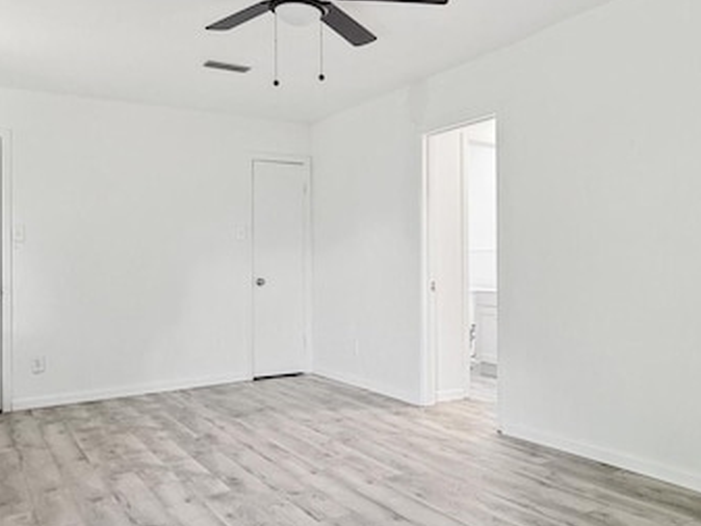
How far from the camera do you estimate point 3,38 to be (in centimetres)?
432

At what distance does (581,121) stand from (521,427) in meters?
1.93

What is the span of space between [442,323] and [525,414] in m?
1.25

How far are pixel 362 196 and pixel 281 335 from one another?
167 centimetres

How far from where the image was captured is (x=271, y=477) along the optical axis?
356 cm

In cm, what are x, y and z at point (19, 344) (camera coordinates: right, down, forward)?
(-258, 64, 550)

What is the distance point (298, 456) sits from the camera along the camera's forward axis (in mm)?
3929

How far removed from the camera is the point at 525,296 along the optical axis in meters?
4.12

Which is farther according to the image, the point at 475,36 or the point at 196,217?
the point at 196,217

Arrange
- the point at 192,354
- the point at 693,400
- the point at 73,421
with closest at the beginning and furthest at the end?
the point at 693,400 → the point at 73,421 → the point at 192,354

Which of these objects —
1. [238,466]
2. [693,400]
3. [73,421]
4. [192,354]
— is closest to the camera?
[693,400]

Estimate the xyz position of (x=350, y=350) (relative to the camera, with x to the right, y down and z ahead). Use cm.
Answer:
(2, 80, 611)

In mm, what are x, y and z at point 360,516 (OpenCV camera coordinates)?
(56, 1140, 2981)

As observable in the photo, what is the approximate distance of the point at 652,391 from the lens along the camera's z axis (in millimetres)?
3322

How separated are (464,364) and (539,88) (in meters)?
2.38

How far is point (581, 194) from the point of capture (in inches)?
147

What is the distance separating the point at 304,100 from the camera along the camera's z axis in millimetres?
5842

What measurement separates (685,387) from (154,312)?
4.43 metres

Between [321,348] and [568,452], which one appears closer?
[568,452]

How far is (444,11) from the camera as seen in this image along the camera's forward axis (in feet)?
12.1

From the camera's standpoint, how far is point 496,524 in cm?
282

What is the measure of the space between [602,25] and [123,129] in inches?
160

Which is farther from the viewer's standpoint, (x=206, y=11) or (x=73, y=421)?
(x=73, y=421)
